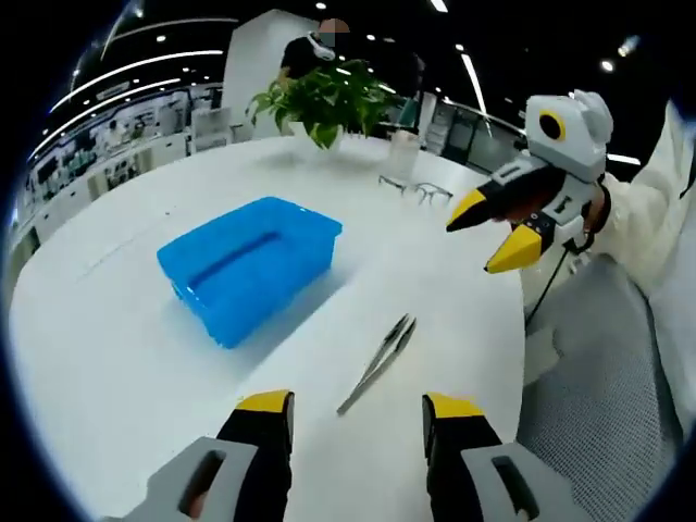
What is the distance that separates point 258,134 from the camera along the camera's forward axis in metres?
2.063

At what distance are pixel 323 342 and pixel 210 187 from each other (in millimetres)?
447

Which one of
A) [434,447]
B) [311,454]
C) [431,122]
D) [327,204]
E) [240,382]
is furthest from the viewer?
[431,122]

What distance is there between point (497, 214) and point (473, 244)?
0.735 feet

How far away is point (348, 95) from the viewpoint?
0.429m

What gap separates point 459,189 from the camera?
0.695 metres

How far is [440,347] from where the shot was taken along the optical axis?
0.683 ft

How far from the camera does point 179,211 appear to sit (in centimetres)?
31.0

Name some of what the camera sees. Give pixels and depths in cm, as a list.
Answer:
- tweezers (377,362): 18.6 cm

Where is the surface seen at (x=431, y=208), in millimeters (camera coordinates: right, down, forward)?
(158, -167, 480)

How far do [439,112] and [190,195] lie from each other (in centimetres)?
595.3

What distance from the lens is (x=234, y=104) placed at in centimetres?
206.6

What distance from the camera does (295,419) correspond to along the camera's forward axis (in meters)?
0.138

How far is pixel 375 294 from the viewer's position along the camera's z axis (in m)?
0.247

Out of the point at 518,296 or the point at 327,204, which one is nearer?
the point at 518,296

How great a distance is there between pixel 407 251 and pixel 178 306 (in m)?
0.297

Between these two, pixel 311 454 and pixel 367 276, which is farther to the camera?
pixel 367 276

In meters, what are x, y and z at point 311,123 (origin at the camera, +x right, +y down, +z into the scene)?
(-0.128, -0.414, 0.484)
